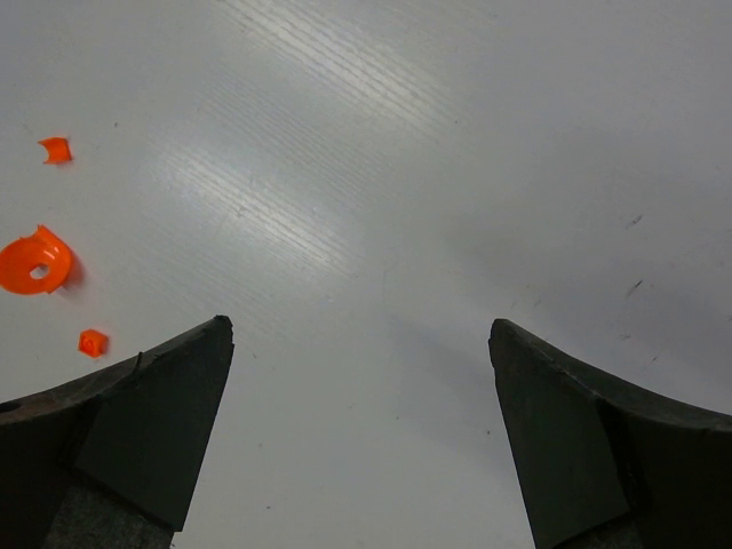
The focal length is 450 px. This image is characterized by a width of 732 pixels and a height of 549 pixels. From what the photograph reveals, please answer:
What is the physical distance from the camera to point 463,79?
24.8cm

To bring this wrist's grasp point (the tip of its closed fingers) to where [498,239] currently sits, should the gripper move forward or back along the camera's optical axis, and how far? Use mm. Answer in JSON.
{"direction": "forward", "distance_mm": 110}

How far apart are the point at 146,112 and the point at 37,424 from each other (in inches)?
11.19

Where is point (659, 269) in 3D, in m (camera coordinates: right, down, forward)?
(0.154, -0.002, 0.242)

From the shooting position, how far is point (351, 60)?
26.0 centimetres

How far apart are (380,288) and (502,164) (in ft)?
0.338

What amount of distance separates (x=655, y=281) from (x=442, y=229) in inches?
4.73

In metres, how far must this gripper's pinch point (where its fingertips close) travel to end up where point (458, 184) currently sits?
0.140

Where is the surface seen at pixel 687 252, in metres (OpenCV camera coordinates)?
(0.167, -0.011, 0.237)

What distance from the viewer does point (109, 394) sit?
8.5 cm

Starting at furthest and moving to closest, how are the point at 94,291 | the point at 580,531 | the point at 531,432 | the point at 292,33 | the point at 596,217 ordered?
1. the point at 94,291
2. the point at 292,33
3. the point at 596,217
4. the point at 531,432
5. the point at 580,531

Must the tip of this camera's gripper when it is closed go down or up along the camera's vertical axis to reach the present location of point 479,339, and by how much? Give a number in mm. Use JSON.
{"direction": "down", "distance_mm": 22}

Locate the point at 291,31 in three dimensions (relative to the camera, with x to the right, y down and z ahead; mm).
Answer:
(-50, -143, 265)

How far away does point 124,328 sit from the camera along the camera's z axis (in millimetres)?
335

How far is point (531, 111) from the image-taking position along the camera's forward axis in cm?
24.3

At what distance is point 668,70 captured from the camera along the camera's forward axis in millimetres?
225

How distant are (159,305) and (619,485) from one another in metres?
0.320

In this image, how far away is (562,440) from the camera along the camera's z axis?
0.091 meters

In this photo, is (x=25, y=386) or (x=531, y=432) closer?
(x=531, y=432)

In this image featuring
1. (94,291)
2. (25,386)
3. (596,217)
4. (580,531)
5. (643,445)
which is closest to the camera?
(643,445)

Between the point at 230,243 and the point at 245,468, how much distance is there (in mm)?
169

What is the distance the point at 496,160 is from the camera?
25.2cm

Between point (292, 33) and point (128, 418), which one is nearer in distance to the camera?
point (128, 418)

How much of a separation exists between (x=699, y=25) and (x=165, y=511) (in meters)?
0.296

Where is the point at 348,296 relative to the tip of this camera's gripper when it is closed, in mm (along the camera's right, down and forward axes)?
(-12, -3, 139)

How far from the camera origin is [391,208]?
27.1 cm

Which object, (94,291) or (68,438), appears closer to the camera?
(68,438)
